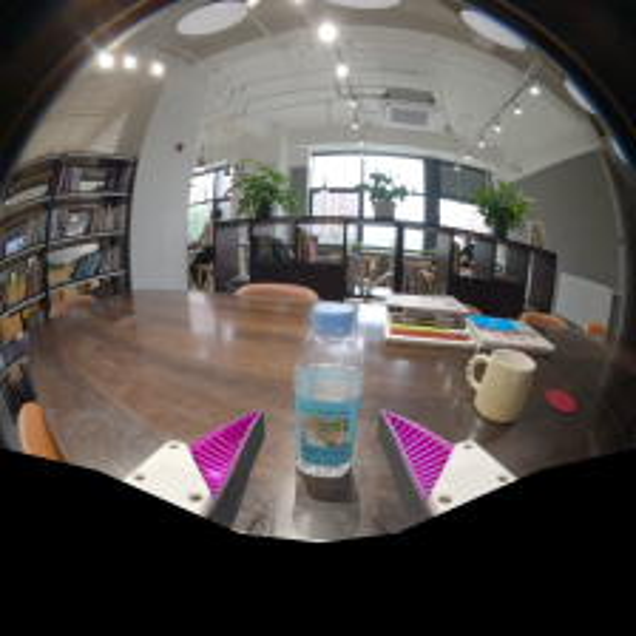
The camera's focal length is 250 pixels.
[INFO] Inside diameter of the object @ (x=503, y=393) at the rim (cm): 7.2 cm
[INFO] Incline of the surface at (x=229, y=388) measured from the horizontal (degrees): 0 degrees
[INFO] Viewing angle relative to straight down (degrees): 74 degrees
